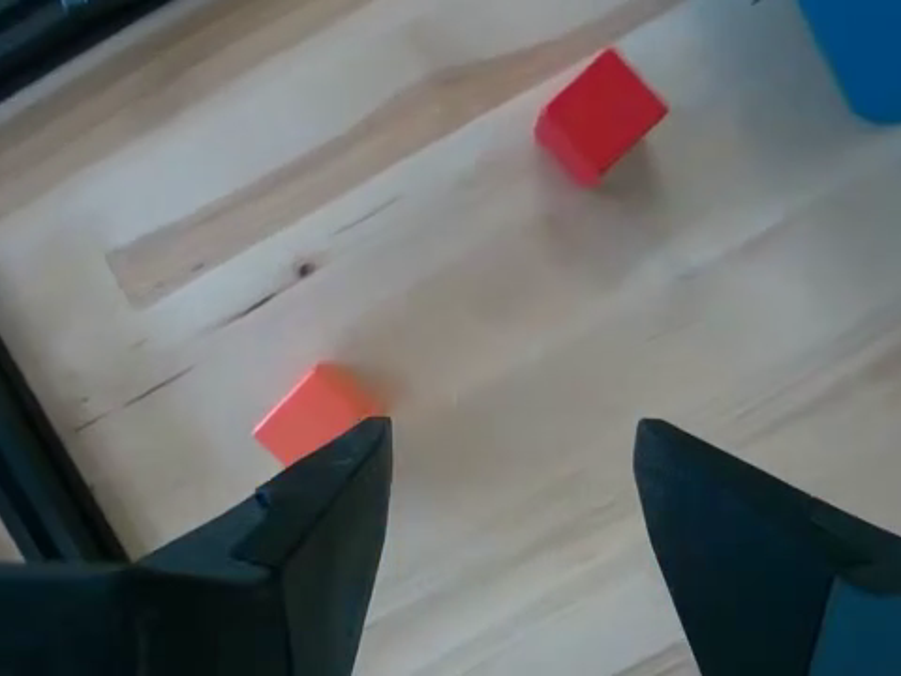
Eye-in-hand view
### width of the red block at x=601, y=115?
approx. 3.6 cm

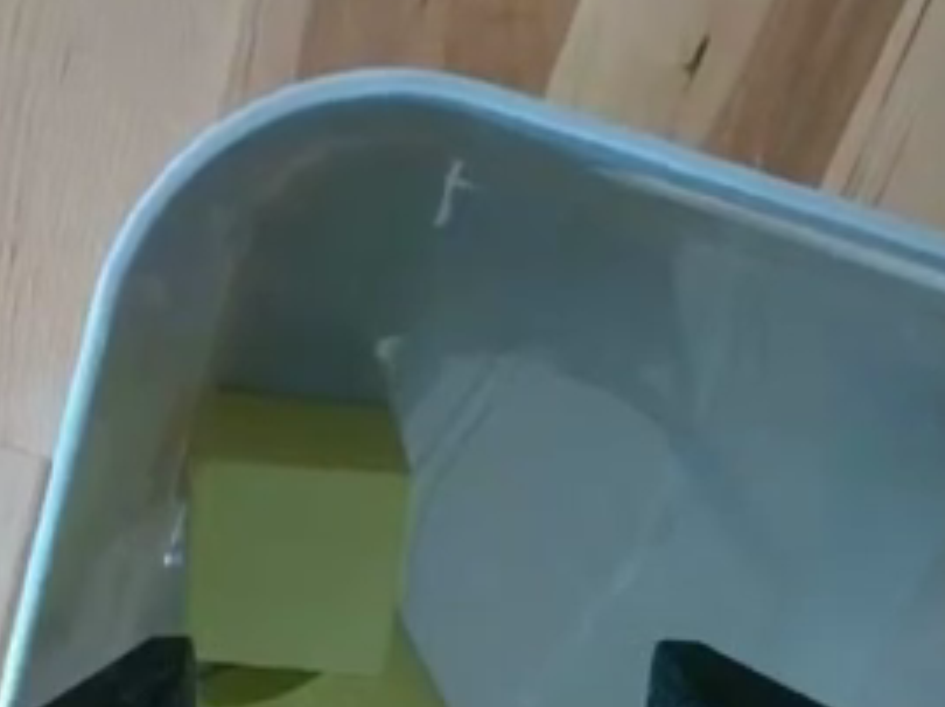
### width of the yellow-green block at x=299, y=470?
approx. 2.9 cm

